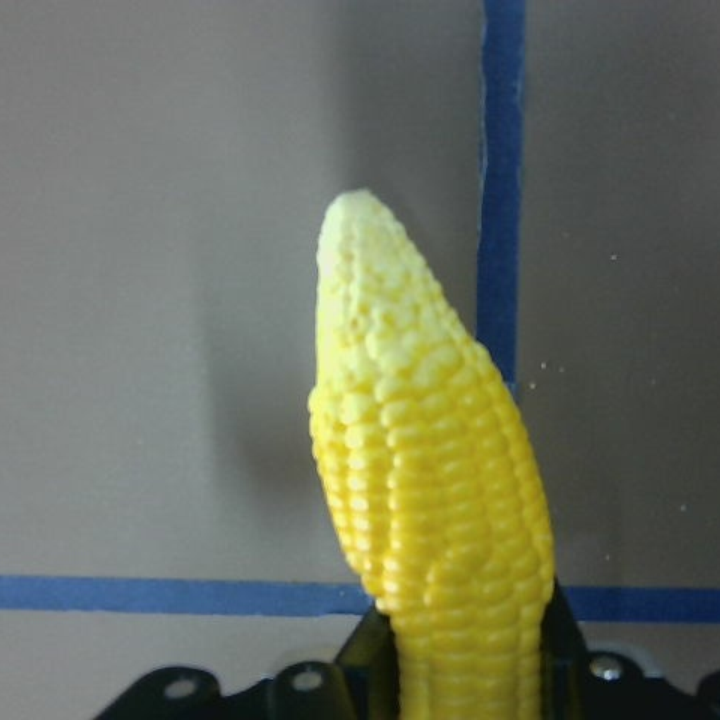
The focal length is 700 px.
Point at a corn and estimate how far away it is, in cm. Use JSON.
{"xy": [420, 441], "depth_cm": 12.8}
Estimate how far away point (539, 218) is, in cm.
17.2
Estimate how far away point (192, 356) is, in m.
0.181
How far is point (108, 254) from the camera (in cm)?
17.7
